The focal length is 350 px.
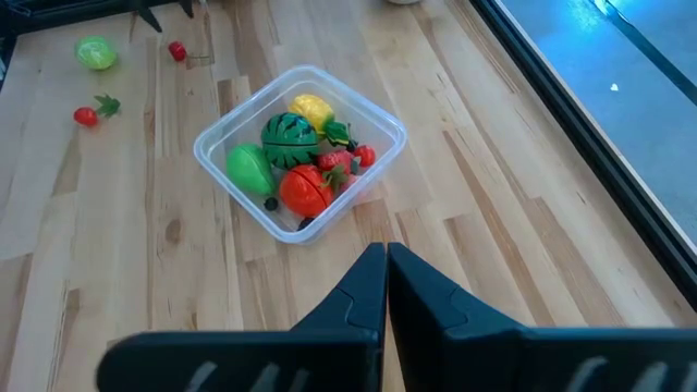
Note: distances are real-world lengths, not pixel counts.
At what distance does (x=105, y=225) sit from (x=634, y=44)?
2.139 metres

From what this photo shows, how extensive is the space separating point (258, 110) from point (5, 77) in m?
0.401

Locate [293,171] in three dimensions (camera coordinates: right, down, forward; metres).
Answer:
(-0.061, -0.026, 0.360)

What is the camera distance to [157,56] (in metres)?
0.524

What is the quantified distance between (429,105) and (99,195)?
415 millimetres

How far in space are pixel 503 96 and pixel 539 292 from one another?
9.83 inches

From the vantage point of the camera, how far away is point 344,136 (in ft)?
1.284

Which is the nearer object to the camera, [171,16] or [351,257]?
[351,257]

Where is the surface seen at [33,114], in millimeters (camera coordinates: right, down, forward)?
(-437, -113, 481)

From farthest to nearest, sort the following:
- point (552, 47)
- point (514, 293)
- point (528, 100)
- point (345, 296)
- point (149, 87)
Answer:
point (552, 47) → point (149, 87) → point (528, 100) → point (514, 293) → point (345, 296)

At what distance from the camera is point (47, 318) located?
1.157 feet

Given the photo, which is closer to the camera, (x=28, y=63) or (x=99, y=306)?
(x=99, y=306)

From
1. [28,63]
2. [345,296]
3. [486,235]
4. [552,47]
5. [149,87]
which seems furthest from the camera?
[552,47]

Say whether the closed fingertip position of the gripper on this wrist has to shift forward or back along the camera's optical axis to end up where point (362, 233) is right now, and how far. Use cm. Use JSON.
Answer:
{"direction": "forward", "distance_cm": 27.1}

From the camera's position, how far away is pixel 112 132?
46.0 centimetres

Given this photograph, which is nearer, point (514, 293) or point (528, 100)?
point (514, 293)

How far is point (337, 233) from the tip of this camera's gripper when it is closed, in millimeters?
274

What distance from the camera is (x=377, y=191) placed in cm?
40.3

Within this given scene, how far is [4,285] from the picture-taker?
0.371 metres

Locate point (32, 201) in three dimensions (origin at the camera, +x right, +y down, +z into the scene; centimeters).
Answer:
(-38.0, 0.5, 41.7)

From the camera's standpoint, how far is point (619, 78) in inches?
59.20

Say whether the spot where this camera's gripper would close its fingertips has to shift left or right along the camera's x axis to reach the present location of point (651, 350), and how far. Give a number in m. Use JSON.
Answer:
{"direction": "right", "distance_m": 0.020}

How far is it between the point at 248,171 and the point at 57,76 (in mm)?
382

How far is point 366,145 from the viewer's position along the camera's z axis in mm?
396

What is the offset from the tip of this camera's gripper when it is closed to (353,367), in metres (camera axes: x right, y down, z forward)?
(-0.011, -0.001, -0.072)

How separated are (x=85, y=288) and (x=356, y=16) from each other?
498 millimetres

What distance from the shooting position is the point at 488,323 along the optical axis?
0.062m
